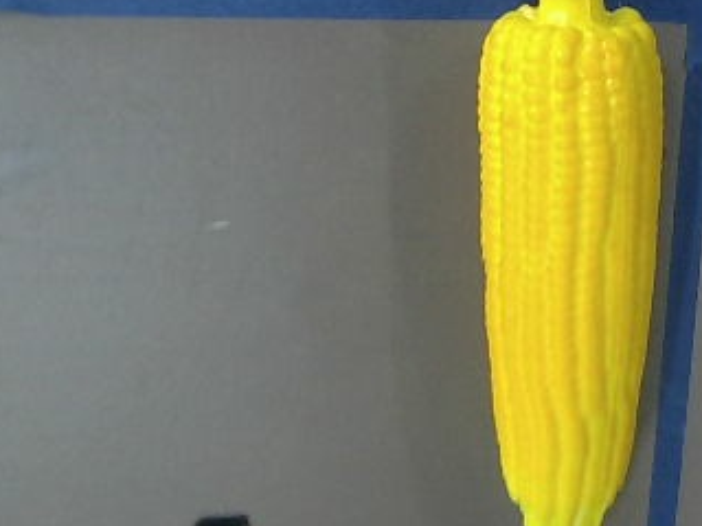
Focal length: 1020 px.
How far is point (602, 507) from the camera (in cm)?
30.5
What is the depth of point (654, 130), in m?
0.270
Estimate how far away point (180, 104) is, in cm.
29.6
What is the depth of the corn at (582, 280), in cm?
28.5
